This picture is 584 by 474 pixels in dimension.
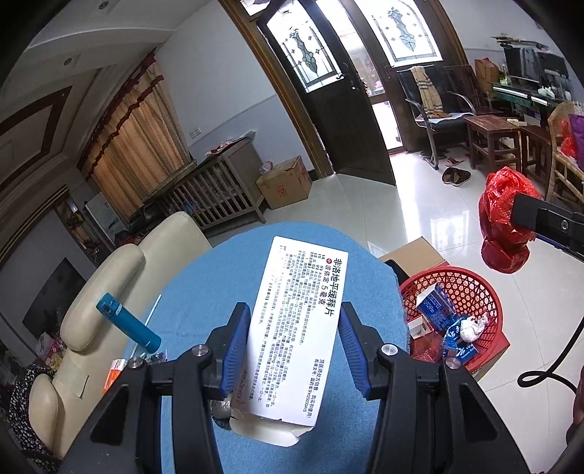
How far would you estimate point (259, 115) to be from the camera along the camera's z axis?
214.7 centimetres

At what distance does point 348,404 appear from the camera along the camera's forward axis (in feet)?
0.832

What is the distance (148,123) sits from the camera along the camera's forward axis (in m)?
2.239

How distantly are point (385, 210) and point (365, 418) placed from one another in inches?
60.74

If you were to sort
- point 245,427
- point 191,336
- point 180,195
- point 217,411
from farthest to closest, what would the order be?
point 180,195 → point 191,336 → point 217,411 → point 245,427

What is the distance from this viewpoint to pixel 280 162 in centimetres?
247.8

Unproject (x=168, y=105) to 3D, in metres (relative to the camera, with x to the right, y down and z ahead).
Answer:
(-1.563, -1.832, 2.080)

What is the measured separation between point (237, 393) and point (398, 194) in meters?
1.850

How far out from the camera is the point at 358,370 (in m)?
0.074

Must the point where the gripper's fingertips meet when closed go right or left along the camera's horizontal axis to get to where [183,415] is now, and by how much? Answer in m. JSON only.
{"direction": "left", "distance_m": 0.030}

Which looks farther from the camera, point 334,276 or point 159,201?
point 159,201

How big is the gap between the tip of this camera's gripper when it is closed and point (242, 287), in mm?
469

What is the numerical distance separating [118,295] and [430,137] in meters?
2.293

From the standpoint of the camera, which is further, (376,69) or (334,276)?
(376,69)

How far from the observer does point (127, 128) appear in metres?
2.294

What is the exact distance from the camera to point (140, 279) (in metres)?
0.759

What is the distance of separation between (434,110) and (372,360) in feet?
8.101

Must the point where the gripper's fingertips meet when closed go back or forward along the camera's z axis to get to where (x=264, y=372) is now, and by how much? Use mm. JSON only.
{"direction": "back", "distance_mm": 35}

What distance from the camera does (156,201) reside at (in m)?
2.391

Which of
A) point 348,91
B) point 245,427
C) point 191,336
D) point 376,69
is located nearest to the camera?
point 245,427

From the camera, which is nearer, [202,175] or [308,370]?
[308,370]

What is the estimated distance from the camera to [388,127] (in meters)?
2.228

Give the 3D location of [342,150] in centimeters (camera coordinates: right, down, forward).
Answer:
(51.5, -101.0, 208.3)

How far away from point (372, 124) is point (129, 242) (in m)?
3.815

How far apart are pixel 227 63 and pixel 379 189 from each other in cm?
212.4

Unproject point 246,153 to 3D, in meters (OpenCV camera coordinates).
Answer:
(-0.487, -1.028, 2.201)

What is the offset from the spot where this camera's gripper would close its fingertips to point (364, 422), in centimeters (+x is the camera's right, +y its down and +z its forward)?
(9.7, 19.7, 9.2)
